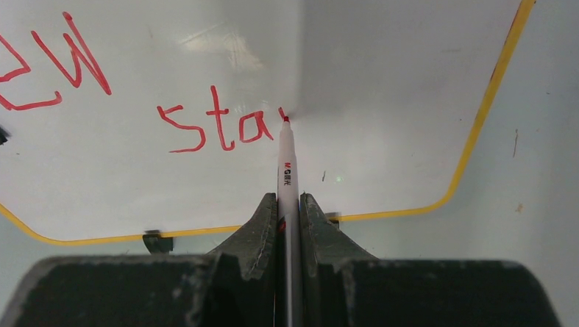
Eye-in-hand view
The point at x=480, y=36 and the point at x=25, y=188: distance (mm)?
304

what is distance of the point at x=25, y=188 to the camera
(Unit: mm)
221

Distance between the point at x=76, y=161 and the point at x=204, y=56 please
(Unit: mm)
119

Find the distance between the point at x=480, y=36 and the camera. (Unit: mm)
166

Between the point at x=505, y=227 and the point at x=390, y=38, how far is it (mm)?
215

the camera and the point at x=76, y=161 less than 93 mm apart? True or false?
false

